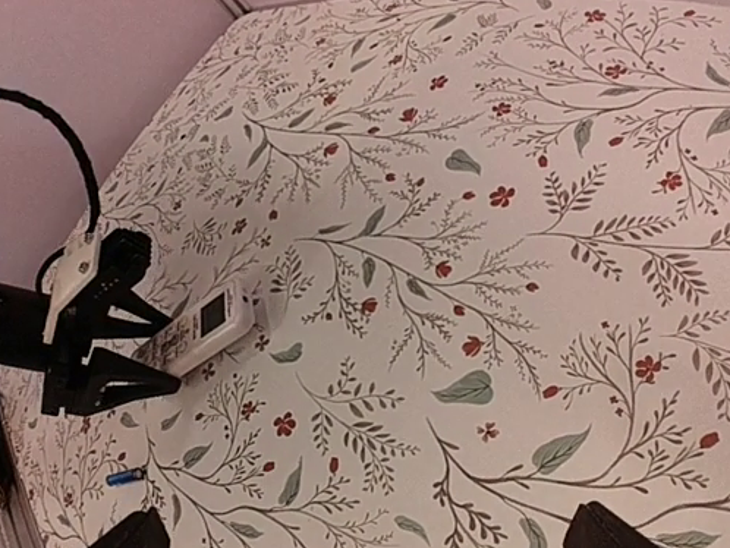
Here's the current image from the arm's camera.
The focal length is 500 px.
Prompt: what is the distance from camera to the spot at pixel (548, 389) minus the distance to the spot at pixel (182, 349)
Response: around -10.6 centimeters

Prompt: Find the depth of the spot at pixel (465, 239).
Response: around 30.7 centimeters

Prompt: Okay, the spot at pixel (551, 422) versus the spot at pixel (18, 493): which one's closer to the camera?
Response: the spot at pixel (551, 422)

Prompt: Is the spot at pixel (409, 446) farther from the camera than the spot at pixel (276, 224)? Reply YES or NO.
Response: NO

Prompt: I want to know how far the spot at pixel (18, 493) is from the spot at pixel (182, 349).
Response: around 34.5 centimeters

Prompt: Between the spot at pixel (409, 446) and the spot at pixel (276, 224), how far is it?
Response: around 22.3 centimeters

